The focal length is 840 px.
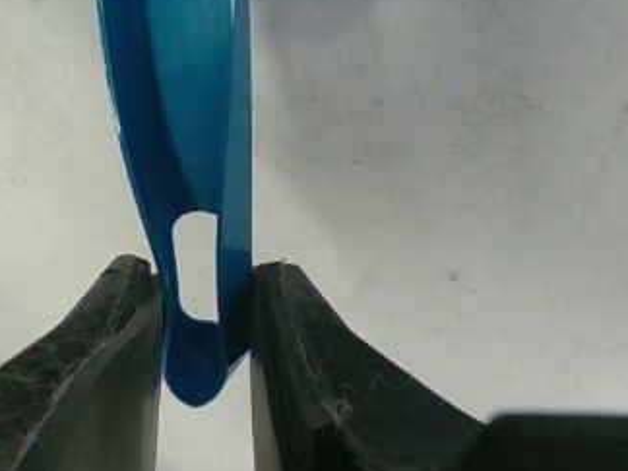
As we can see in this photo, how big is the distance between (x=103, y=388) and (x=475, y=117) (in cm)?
11.3

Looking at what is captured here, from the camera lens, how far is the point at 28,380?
0.277ft

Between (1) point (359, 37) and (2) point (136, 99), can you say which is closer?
(2) point (136, 99)

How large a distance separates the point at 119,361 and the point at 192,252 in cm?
5.1

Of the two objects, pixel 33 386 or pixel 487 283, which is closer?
pixel 33 386

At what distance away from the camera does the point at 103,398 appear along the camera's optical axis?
82mm

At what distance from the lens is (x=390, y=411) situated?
8.0cm

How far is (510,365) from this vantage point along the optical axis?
0.780ft

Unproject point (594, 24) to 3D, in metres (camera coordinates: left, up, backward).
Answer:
(-0.051, 0.039, -0.158)

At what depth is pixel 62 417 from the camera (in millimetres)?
74

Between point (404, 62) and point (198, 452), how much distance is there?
6.88 inches

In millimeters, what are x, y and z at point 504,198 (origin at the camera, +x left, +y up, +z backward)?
(-42, 9, -192)

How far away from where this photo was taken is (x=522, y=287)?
214mm

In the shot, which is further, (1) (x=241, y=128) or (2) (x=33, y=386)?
(1) (x=241, y=128)

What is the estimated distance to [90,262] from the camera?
222mm

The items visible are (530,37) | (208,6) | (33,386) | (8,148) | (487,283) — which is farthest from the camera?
(487,283)

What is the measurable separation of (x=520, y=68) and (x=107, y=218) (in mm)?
104

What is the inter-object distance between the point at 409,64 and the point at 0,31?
85 mm

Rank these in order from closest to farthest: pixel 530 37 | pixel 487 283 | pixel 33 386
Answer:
pixel 33 386 < pixel 530 37 < pixel 487 283

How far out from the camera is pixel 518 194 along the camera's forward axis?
191 millimetres

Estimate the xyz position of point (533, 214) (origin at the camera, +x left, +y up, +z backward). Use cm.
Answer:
(-4.9, 0.5, -19.5)

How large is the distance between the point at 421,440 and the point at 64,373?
59 millimetres

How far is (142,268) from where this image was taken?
5.05 inches
